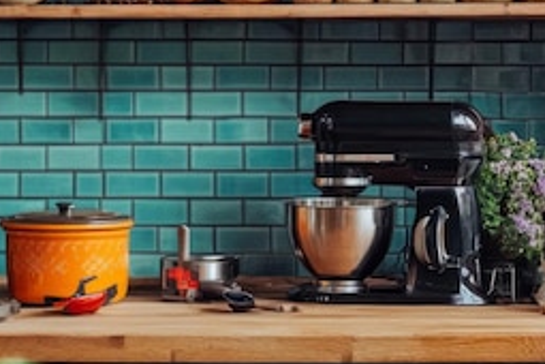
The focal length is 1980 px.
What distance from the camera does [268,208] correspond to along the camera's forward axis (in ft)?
18.0

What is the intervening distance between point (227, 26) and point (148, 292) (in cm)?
77

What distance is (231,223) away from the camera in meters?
5.48

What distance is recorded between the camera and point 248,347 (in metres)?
4.55

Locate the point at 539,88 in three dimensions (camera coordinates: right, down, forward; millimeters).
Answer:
(736, -257, 5512)

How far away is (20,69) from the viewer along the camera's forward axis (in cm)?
545

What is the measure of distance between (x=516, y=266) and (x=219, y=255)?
2.57 feet

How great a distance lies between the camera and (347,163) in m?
5.09

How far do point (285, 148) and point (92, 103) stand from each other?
0.55 m

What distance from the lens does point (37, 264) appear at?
4.98 metres

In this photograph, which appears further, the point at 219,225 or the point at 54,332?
the point at 219,225

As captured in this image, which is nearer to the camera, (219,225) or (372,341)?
(372,341)

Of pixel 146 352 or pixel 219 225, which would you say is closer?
pixel 146 352

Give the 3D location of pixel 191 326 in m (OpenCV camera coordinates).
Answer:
(-0.19, 0.34, 4.65)

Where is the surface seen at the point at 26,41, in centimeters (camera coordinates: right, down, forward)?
(-68, -39, 545)

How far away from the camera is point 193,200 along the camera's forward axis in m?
5.48

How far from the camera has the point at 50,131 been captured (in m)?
5.46

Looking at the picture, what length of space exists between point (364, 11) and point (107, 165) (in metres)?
0.85

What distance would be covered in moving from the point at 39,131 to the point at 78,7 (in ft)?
1.56

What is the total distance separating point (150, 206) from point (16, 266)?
1.88ft

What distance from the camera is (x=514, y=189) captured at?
16.8ft
